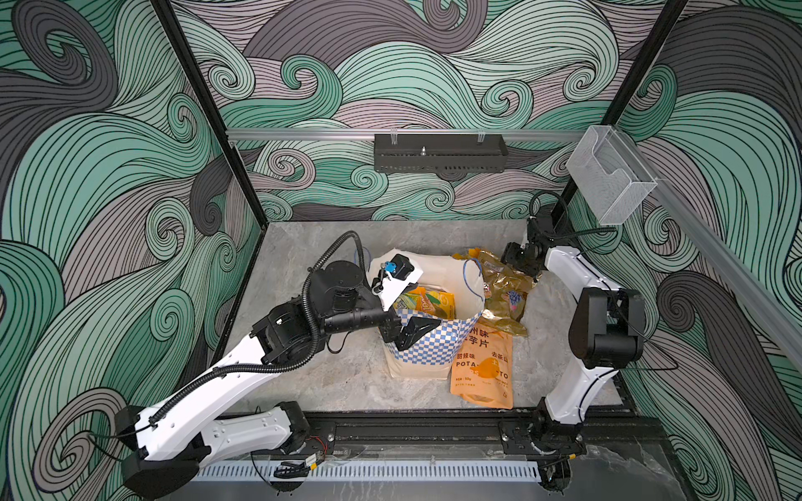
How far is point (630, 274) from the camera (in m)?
0.89
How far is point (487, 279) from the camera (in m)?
0.95
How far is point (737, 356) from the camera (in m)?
0.61
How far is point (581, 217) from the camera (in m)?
1.12
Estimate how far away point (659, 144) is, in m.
0.79
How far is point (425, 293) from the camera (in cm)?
92.8
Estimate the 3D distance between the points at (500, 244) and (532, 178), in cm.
27.6
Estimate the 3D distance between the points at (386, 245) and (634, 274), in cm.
79.1
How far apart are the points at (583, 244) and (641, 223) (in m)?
0.26
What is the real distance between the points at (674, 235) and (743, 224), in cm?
14.8
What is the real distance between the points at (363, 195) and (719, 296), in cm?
102.2
